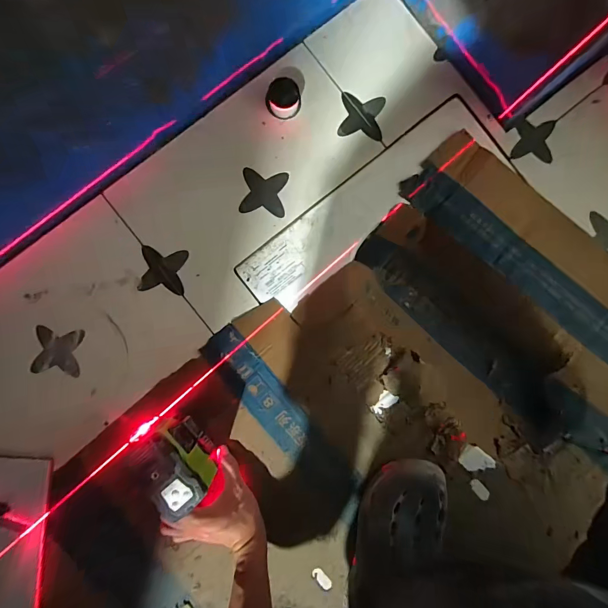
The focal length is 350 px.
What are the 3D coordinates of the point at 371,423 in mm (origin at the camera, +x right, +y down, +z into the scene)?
(105, 187, 550)

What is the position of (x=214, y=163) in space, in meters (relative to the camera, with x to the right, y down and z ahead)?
(-0.172, -0.271, 0.675)

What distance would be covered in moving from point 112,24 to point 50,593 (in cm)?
75.7

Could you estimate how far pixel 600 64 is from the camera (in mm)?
568

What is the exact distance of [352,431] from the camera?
547 mm

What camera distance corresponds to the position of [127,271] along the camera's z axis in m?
0.546

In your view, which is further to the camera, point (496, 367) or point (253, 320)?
point (496, 367)

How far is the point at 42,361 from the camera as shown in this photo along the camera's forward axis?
539 millimetres

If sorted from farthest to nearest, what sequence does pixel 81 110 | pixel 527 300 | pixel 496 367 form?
pixel 496 367 → pixel 527 300 → pixel 81 110

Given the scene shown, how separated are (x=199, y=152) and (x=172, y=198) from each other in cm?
10.2

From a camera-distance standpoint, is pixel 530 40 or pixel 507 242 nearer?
pixel 530 40

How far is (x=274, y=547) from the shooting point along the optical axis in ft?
1.769

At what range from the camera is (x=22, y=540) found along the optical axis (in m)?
0.509

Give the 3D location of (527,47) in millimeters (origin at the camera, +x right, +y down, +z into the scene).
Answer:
(304, -348, 477)

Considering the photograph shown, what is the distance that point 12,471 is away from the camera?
1.897ft

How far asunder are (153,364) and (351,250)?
374mm

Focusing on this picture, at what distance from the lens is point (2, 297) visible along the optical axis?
0.527 metres

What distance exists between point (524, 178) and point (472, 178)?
85 mm

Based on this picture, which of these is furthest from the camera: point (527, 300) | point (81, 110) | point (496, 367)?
point (496, 367)

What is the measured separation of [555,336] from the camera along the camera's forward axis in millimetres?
562

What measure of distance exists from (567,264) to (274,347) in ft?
1.621

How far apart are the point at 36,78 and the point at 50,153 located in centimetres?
7.8
